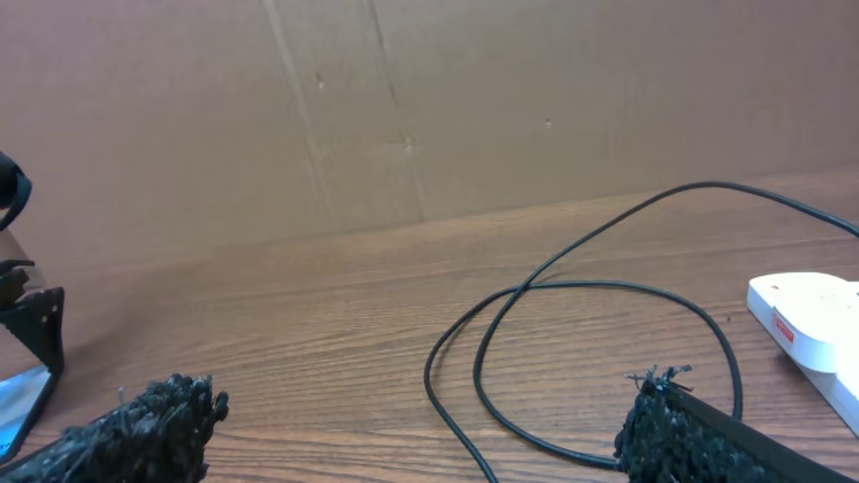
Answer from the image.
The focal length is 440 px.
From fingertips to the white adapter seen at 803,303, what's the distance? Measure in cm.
The separation between the fingertips and the white adapter seen at 803,303 measures 32.1 cm.
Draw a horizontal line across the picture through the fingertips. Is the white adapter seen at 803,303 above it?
Yes.
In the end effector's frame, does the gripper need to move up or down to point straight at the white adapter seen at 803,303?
In the gripper's own frame, the vertical direction toward the white adapter seen at 803,303 is down.
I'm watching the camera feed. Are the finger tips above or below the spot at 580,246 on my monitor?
The finger tips appear below the spot at 580,246 in the picture.
